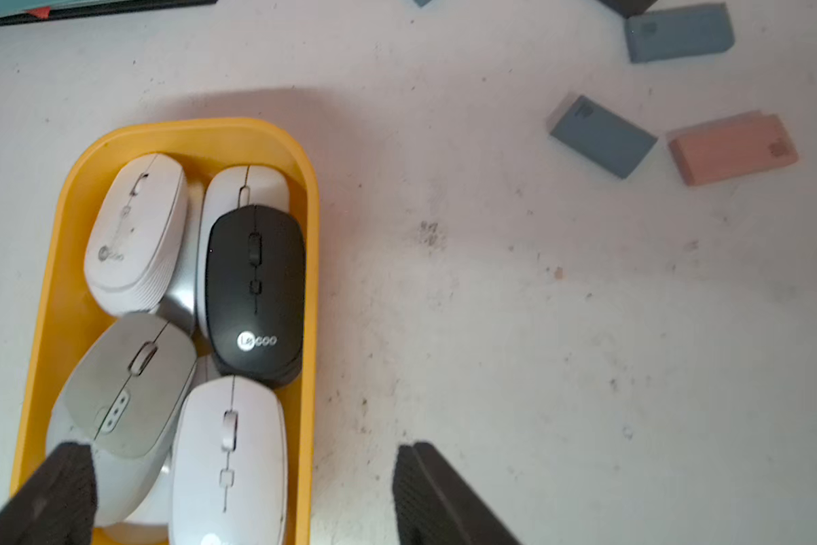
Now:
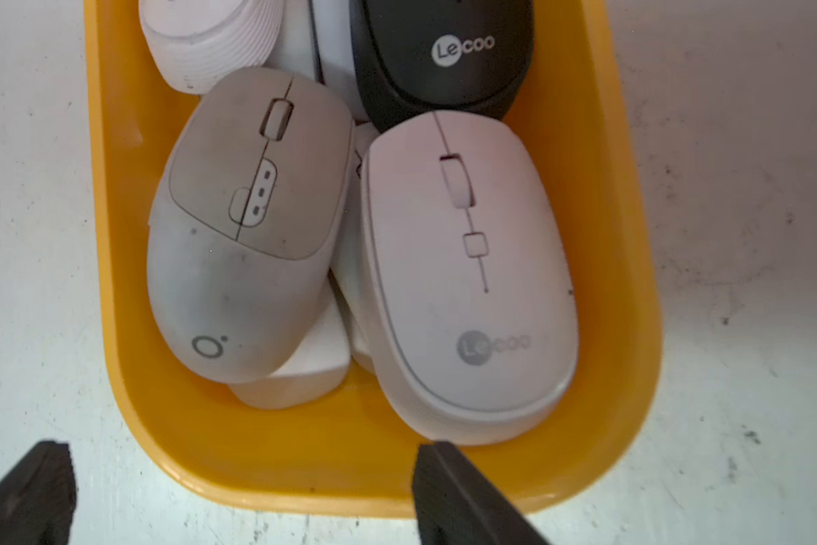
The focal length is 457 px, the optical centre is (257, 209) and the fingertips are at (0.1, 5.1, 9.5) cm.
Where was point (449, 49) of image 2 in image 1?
[248, 340]
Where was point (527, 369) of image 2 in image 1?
out of view
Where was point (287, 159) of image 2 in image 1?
[139, 390]
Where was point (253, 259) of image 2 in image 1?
[102, 454]
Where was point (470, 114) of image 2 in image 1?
[255, 382]
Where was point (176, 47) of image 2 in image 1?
[99, 291]
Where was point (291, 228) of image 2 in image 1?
[129, 437]
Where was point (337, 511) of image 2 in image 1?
out of view
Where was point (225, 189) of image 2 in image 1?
[95, 405]
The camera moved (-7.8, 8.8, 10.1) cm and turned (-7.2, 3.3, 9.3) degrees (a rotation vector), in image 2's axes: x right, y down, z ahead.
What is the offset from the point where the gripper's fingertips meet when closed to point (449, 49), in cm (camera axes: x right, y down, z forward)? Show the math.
In image 1: (248, 340)
Lens distortion: small, but non-square pixels can throw off triangulation
Depth ≈ 16.0 cm
Right of the camera ≈ 6.7 cm
Down from the camera ≈ -5.2 cm
From the fingertips = (right, down, depth) - fingertips = (6.7, -5.2, 16.0) - (0.1, 5.1, 9.5) = (6.6, -10.3, 6.5) cm
Would closing now pinch that exact spot? no
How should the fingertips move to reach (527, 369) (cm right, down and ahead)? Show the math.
In image 1: out of view, so can't triangulate
Depth ≈ 13.5 cm
Right of the camera ≈ 8.0 cm
Down from the camera ≈ 4.4 cm
From the fingertips = (right, down, depth) - fingertips = (8.0, 4.4, 13.5) - (0.1, 5.1, 9.5) = (7.9, -0.7, 4.0) cm
Would closing now pinch that exact spot? no
